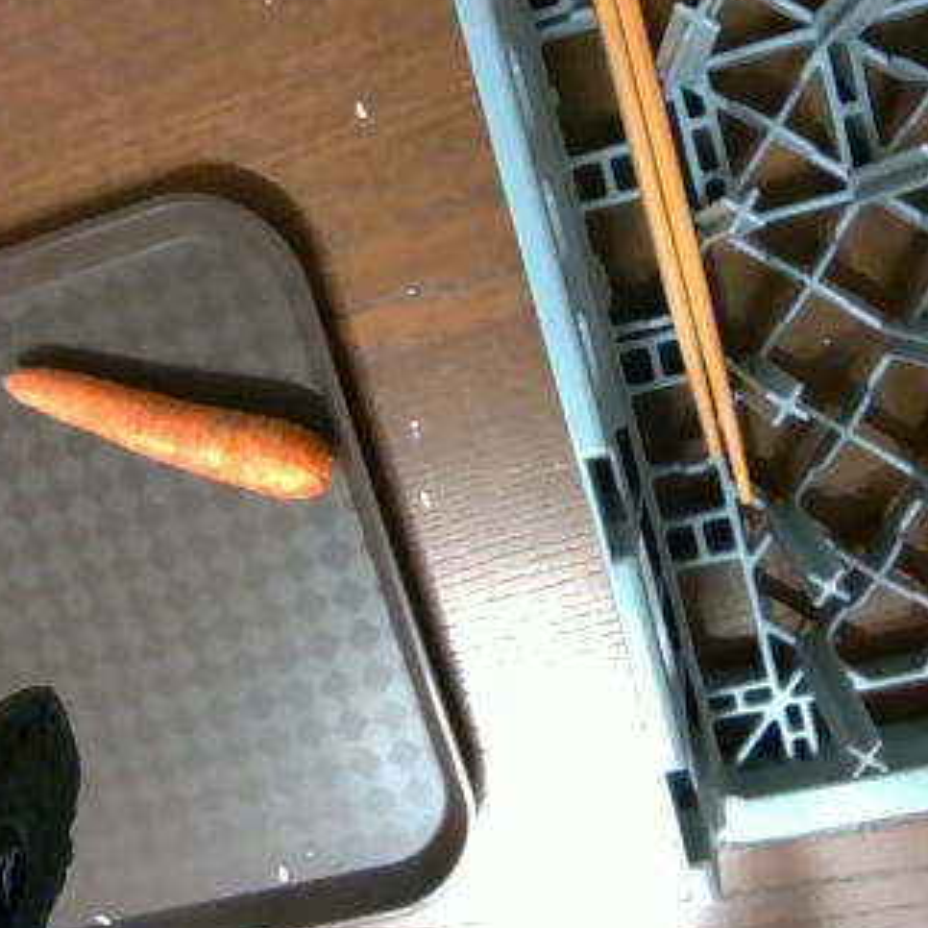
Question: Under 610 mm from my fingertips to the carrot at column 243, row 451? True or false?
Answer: true

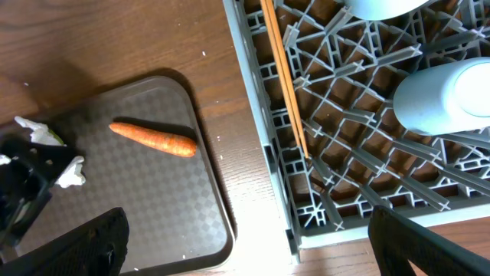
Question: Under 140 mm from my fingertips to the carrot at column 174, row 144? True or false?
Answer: false

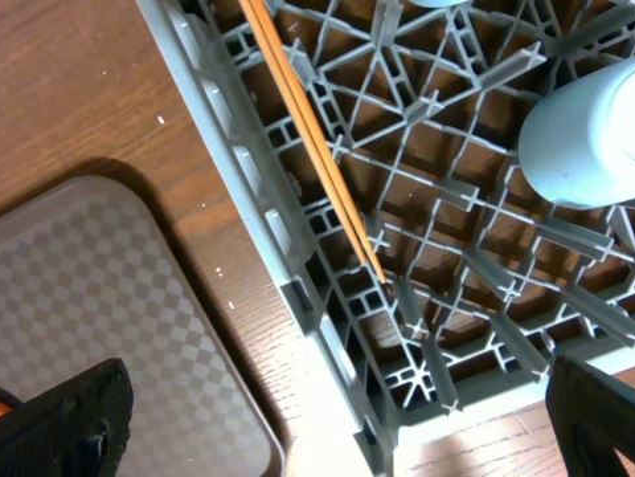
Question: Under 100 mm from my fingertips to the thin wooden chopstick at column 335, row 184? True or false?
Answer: false

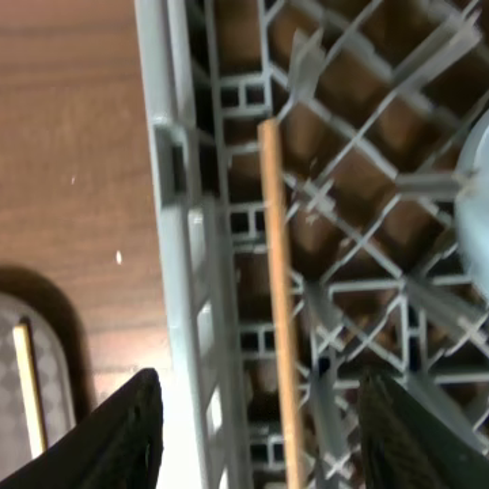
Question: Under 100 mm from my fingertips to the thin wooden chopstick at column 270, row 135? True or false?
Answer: false

